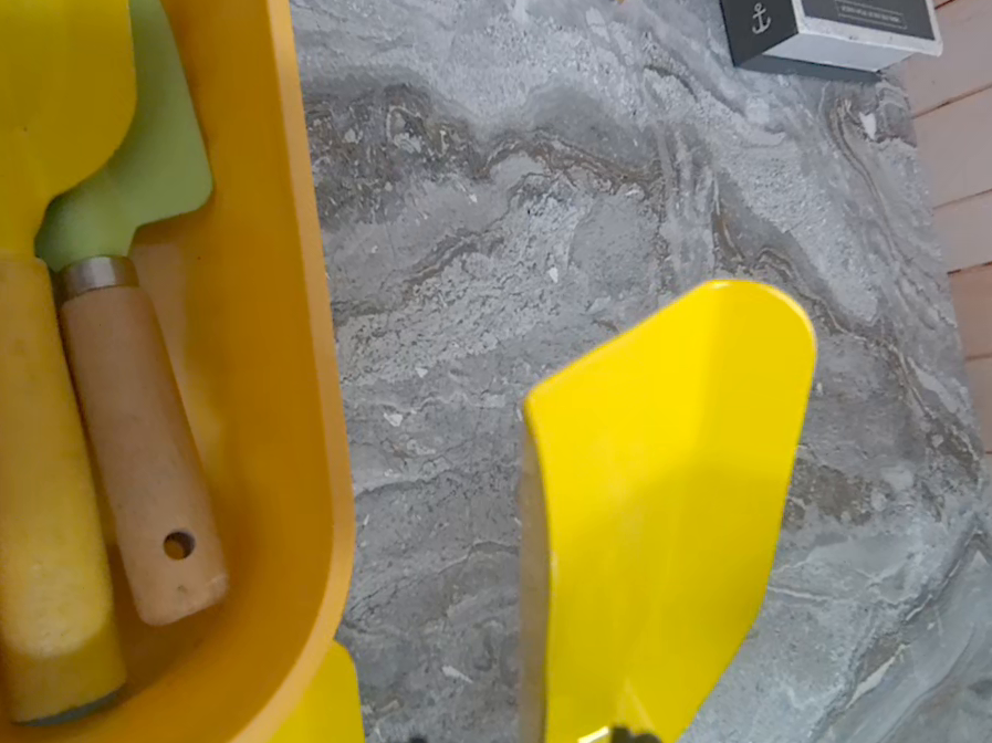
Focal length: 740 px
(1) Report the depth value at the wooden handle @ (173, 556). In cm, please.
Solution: Roughly 18.2 centimetres from the viewpoint.
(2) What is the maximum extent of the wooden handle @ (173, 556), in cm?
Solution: Roughly 7.9 centimetres.
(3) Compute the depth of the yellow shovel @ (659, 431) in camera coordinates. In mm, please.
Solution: The camera is 116 millimetres from the yellow shovel @ (659, 431).
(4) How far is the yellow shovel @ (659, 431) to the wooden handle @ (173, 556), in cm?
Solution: Around 13.0 centimetres, point to point.
